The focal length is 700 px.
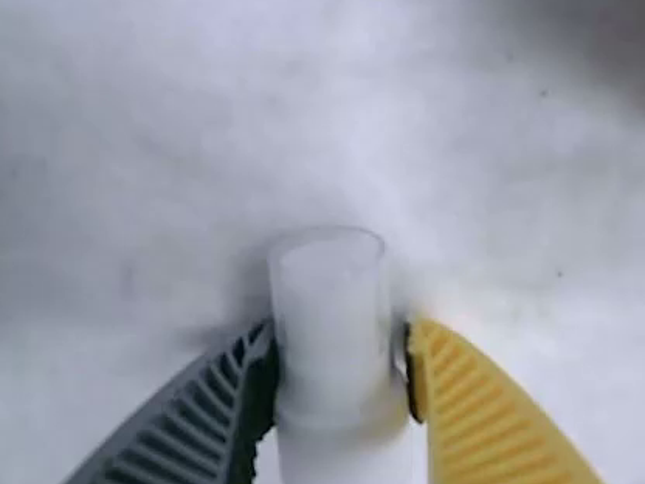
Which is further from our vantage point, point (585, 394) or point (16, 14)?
point (585, 394)

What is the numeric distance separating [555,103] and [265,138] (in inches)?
1.81

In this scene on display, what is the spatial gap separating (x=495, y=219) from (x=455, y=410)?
33 millimetres

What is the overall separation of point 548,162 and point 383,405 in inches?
1.92

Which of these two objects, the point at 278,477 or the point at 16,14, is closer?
the point at 16,14

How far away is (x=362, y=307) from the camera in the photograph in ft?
0.365

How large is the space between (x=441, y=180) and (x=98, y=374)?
0.234ft

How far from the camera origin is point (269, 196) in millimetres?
116

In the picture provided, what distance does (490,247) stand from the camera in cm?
12.0

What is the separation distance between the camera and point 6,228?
11.8 cm

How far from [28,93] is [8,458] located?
73 millimetres

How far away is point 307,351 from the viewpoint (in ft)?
0.373

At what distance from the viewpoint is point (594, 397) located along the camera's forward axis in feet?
0.438

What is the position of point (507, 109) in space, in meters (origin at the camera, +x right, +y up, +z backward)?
(0.029, 0.021, -0.109)

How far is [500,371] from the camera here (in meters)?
0.108

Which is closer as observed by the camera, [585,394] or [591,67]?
[591,67]

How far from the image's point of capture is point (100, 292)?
4.86 inches

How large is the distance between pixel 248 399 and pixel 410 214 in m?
0.040

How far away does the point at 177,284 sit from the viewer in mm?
123

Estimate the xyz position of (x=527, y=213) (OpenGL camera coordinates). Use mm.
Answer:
(35, 5, -117)

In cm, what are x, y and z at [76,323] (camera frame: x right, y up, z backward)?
(-4.3, -1.4, -12.6)
